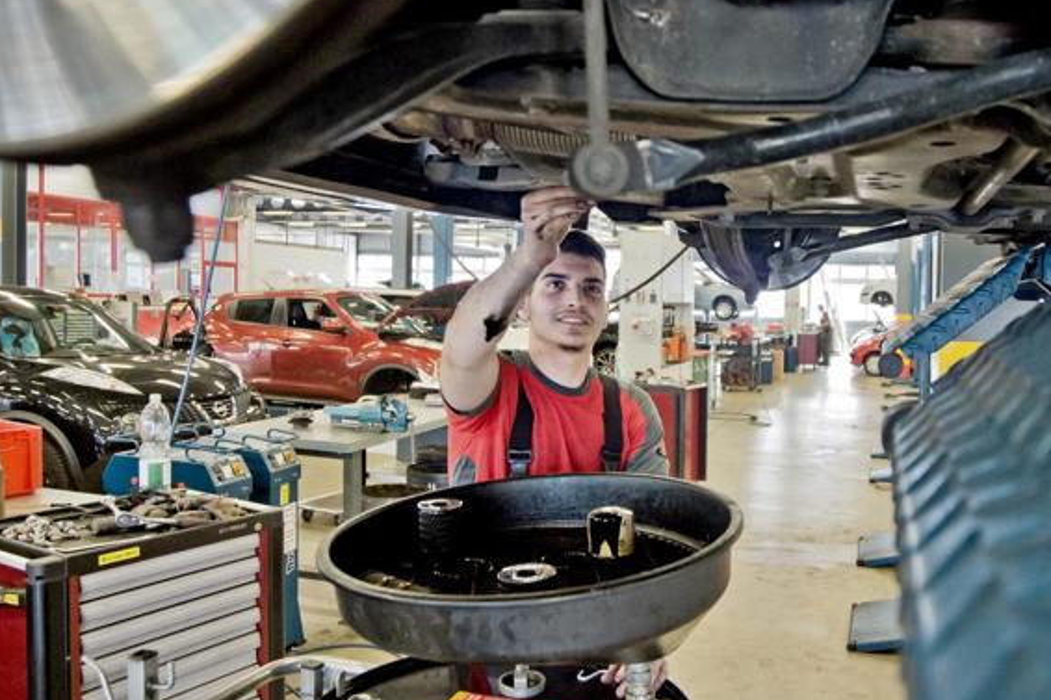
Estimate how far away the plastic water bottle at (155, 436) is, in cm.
280.9
